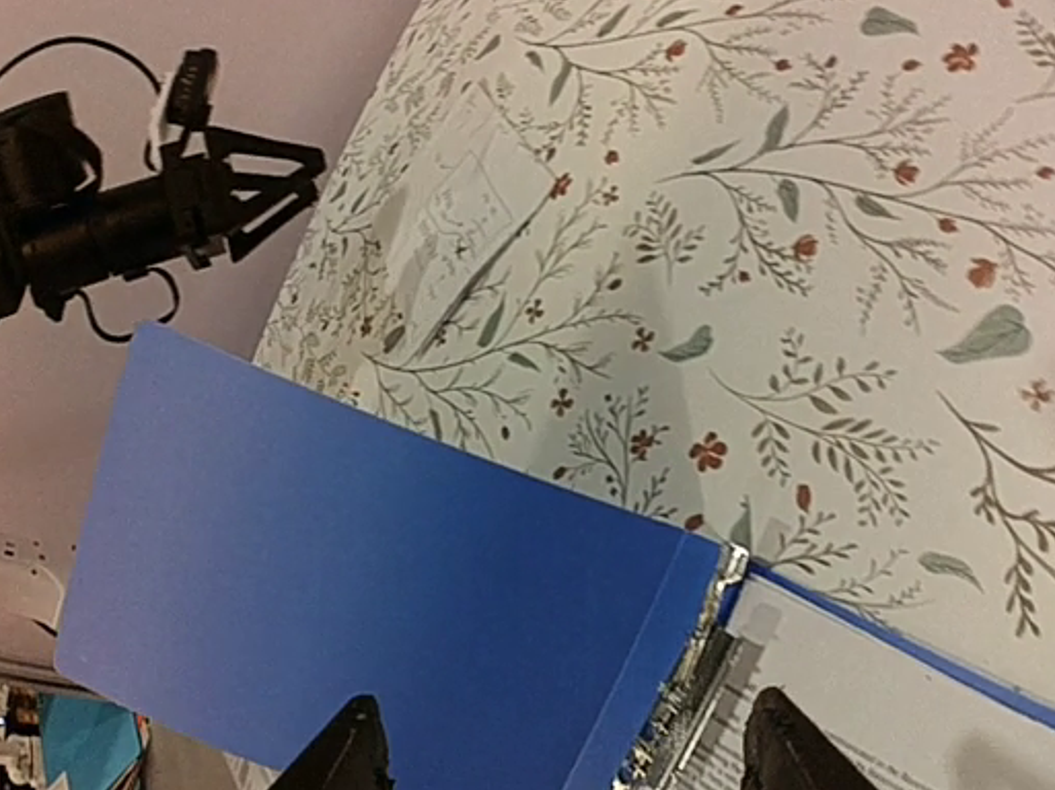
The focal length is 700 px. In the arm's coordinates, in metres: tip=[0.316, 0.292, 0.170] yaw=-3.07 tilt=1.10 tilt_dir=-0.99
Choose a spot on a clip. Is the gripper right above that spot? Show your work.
Clip: at (665, 745)
Where the gripper would land: (901, 675)
Offset right in the picture ≈ -0.094 m
Offset up in the picture ≈ -0.018 m
Picture right, in the arm's axes = (cos(yaw), sin(yaw)) = (cos(-3.07), sin(-3.07)) = (-0.997, -0.072)
Picture up, in the arm's axes = (-sin(yaw), cos(yaw)) = (0.072, -0.997)
Move = offset right × picture right + offset up × picture up = -0.094 × (-0.997, -0.072) + (-0.018) × (0.072, -0.997) = (0.092, 0.025) m
Target = tip + move = (0.316, 0.292) + (0.092, 0.025) = (0.408, 0.317) m
Distance to move = √(0.092² + 0.025²) = 0.095 m
Lined up (within 0.02 m)? 0.095 ≥ 0.02, so no
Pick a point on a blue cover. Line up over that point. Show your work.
Blue cover: at (290, 556)
Where the gripper would land: (901, 675)
Offset right in the picture ≈ -0.165 m
Offset up in the picture ≈ 0.052 m
Picture right, in the arm's axes = (cos(yaw), sin(yaw)) = (cos(-3.07), sin(-3.07)) = (-0.997, -0.072)
Picture up, in the arm's axes = (-sin(yaw), cos(yaw)) = (0.072, -0.997)
Move = offset right × picture right + offset up × picture up = -0.165 × (-0.997, -0.072) + 0.052 × (0.072, -0.997) = (0.168, -0.040) m
Target = tip + move = (0.316, 0.292) + (0.168, -0.040) = (0.484, 0.252) m
Distance to move = √(0.168² + (-0.040)²) = 0.173 m
Lined up before moving (within 0.02 m)? 0.173 ≥ 0.02, so no
